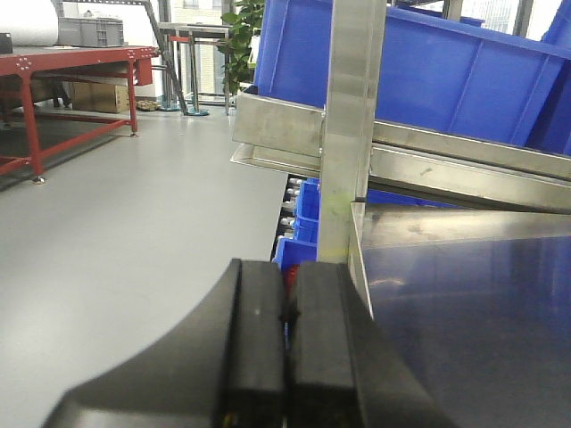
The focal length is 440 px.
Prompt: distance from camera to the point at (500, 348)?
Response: Its depth is about 33 cm.

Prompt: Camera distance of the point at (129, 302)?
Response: The point at (129, 302) sits about 150 cm away.

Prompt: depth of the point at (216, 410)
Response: Looks like 6 cm.

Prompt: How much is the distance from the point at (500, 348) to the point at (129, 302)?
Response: It comes to 137 cm.

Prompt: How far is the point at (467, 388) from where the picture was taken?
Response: It's about 29 cm away.

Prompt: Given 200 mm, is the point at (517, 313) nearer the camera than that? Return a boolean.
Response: False

